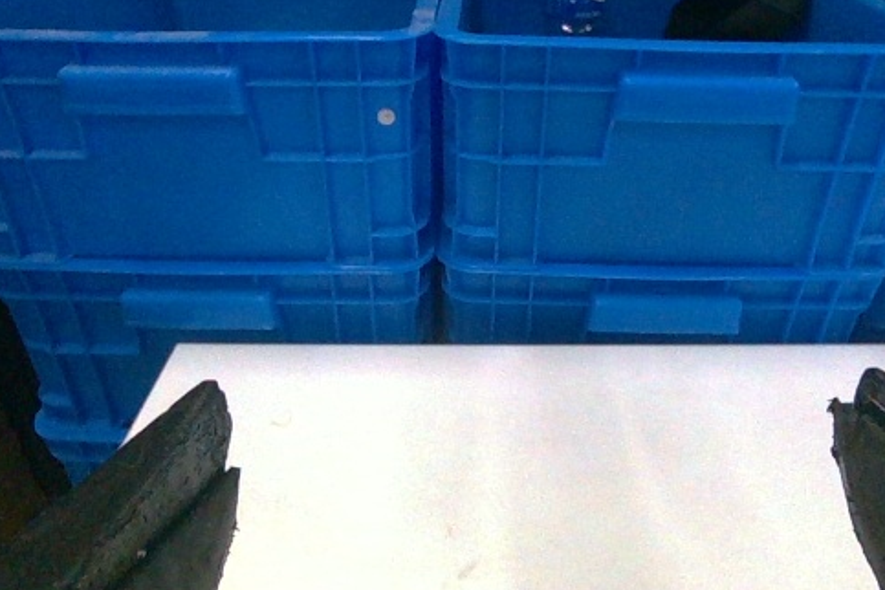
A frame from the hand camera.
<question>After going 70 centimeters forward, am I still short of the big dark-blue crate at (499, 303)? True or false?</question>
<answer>false</answer>
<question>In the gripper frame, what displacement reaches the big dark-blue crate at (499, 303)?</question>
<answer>right 0.9 centimeters, down 22.8 centimeters, forward 34.7 centimeters</answer>
